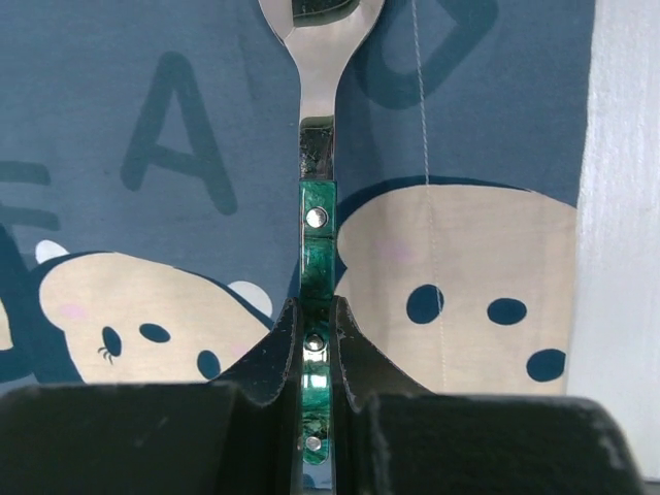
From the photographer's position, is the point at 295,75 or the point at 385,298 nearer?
the point at 295,75

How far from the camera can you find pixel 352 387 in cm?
7.2

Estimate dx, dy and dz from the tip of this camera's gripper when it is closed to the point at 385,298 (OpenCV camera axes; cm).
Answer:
(2.7, 0.0, 1.9)

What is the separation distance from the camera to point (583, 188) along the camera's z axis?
0.441 feet

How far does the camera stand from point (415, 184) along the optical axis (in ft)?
0.475

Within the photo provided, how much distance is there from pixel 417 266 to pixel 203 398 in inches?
5.22

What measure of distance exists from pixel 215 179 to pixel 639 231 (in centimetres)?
15.5

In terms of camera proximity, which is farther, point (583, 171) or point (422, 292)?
point (422, 292)

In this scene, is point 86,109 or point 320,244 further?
point 86,109

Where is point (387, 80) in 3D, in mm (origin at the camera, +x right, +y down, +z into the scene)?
(19, -56, 132)

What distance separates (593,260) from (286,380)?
125mm

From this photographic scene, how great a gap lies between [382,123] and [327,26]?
3.5cm

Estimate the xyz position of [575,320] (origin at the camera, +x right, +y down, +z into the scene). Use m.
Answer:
(0.096, 0.027, 0.155)

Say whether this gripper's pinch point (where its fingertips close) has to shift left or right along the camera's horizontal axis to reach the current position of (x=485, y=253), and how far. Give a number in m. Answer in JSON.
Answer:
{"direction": "right", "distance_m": 0.062}

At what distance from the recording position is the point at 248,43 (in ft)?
0.447

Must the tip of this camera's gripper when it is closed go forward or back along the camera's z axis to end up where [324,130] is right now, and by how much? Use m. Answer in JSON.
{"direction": "back", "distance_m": 0.025}

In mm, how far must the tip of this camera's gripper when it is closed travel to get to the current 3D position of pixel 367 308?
30

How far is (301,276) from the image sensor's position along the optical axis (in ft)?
0.435

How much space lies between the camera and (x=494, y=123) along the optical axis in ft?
0.431

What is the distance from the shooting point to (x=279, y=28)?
0.123m

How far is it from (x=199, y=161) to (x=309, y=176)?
0.057 metres

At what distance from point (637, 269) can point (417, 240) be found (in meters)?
0.078

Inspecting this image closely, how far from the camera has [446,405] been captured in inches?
1.33

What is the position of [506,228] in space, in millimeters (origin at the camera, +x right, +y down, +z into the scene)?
(64, -8, 145)

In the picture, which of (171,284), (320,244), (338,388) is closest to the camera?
(338,388)

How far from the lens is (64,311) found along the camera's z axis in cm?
21.2

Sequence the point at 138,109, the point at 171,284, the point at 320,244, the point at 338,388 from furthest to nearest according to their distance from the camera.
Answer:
the point at 171,284, the point at 138,109, the point at 320,244, the point at 338,388
